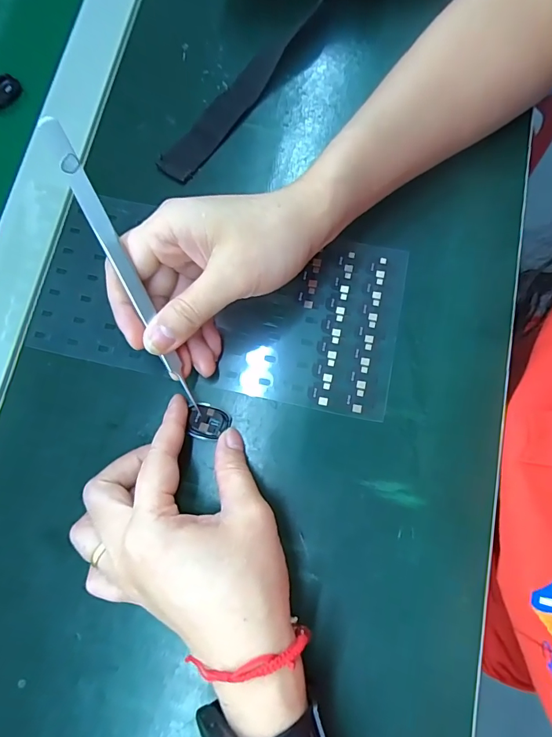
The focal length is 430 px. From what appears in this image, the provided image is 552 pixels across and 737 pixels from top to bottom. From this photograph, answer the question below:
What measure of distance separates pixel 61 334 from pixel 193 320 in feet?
0.345

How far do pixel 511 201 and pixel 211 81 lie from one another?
23.0cm

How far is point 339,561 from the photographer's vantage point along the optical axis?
237 mm

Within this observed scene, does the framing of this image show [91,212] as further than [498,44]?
No

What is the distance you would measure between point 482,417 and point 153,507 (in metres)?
0.193

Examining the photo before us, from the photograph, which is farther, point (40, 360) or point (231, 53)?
point (231, 53)

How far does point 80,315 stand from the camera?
27.1 centimetres

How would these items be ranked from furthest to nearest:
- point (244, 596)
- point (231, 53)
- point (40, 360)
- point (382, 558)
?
point (231, 53) → point (40, 360) → point (382, 558) → point (244, 596)

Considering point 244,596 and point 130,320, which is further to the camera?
point 130,320

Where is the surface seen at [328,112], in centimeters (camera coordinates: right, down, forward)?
(3.7, -18.2, 30.4)

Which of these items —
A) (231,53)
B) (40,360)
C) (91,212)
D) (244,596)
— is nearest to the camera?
(244,596)

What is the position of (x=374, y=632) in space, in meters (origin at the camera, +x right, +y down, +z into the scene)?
(0.053, 0.142, 0.230)

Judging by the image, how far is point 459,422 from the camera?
0.256 metres

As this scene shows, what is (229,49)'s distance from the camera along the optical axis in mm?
316

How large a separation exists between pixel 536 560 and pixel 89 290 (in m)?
0.292

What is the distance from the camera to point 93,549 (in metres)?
0.216

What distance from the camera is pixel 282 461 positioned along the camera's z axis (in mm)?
252

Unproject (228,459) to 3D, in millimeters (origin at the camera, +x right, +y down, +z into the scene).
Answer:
(-26, 50, 233)

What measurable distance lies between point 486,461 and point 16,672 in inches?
11.32

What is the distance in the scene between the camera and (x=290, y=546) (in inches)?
9.55

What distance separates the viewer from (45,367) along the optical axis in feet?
0.877

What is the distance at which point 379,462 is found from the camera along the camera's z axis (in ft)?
0.822

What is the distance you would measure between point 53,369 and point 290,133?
22.6 centimetres
